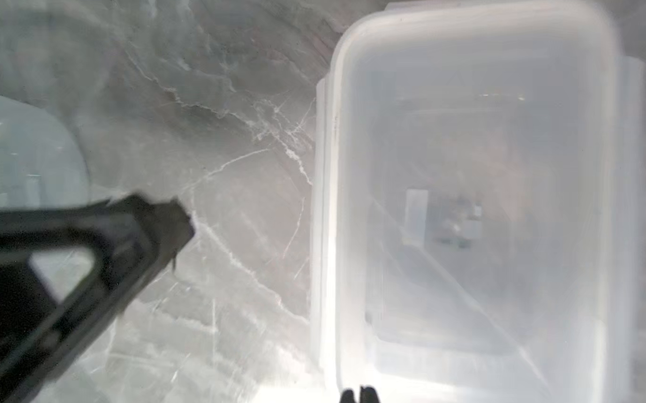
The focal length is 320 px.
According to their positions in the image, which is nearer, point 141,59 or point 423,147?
point 423,147

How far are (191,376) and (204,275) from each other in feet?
0.252

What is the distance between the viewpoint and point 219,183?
0.257 m

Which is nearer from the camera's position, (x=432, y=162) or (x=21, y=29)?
(x=432, y=162)

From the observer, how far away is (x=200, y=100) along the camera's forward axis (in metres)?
0.266

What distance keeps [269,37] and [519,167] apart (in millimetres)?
198

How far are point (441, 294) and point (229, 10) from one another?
25.4 centimetres

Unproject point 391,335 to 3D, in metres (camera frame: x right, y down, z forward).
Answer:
(0.049, 0.087, 0.211)

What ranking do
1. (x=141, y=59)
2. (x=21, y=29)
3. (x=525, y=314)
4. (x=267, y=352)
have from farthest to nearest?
1. (x=21, y=29)
2. (x=141, y=59)
3. (x=267, y=352)
4. (x=525, y=314)

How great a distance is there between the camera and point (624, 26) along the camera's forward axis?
0.601 ft

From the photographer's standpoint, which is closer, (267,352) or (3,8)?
(267,352)

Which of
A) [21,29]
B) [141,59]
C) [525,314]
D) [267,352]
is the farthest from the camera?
[21,29]

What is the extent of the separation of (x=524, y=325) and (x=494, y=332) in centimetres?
1.9

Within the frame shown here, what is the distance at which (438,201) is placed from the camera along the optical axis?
208 millimetres

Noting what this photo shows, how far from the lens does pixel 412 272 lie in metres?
0.210

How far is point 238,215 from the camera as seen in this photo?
0.251m

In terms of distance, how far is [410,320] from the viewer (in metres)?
0.208

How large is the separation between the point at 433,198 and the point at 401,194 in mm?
21

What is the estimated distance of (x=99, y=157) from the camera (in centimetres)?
29.2

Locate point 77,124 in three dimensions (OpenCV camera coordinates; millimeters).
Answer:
(-211, -61, 301)

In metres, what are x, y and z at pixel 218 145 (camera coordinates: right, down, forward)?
(-0.079, -0.040, 0.259)

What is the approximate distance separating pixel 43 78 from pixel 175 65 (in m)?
0.137

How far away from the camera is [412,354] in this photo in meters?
0.206
